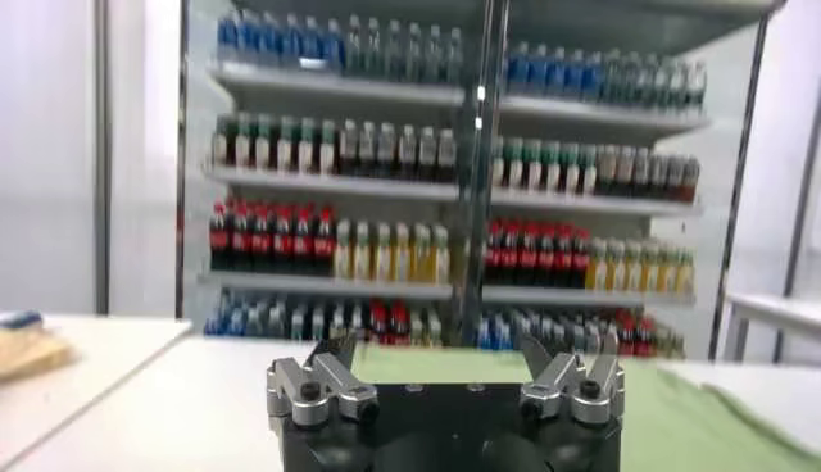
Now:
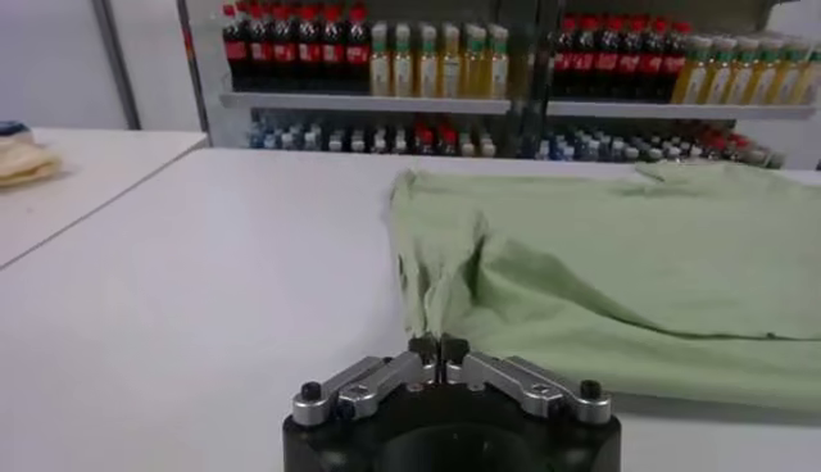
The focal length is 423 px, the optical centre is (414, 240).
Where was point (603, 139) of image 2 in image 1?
[534, 317]
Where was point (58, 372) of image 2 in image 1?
out of view
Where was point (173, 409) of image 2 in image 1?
out of view
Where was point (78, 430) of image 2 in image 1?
out of view
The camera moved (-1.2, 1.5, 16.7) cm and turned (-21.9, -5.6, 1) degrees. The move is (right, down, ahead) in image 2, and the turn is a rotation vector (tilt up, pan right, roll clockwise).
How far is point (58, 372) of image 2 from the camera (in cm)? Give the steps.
Match in image 1: out of view, so can't triangulate
Depth ≈ 22.6 cm
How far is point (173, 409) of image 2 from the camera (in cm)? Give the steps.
Match in image 1: out of view, so can't triangulate
Depth ≈ 20.9 cm
